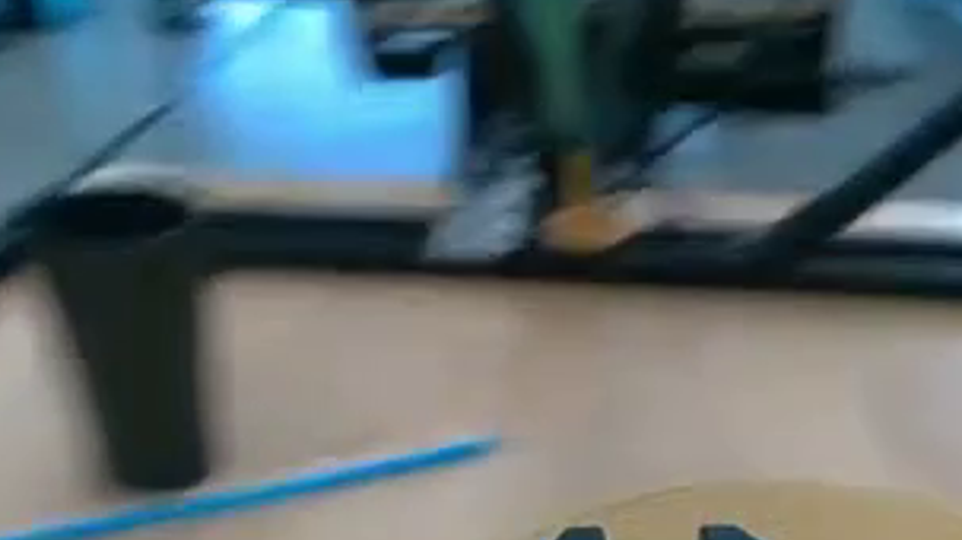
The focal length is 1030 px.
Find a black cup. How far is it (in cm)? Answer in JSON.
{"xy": [112, 303], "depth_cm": 41.8}
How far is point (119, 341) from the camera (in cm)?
42.9
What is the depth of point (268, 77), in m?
3.682
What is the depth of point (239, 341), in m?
0.607
